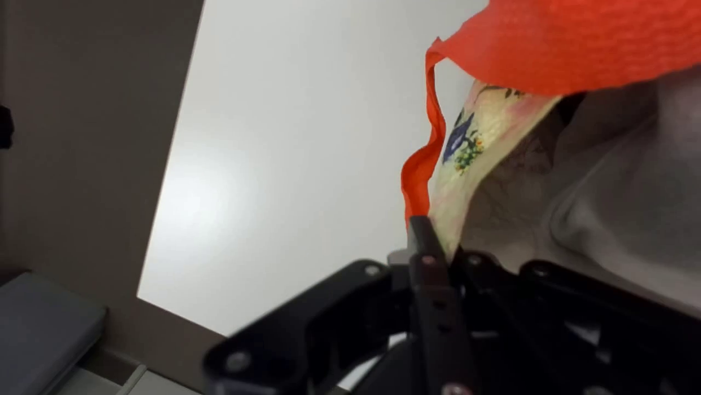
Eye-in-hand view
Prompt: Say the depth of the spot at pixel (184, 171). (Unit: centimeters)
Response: 52.5

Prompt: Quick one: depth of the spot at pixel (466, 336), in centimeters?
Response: 8.7

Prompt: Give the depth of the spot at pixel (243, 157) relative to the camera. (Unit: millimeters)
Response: 486

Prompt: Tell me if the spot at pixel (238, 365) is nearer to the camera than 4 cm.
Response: No.

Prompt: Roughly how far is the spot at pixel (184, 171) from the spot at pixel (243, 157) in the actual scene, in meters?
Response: 0.097

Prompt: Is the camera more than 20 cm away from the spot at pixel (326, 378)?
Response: No.

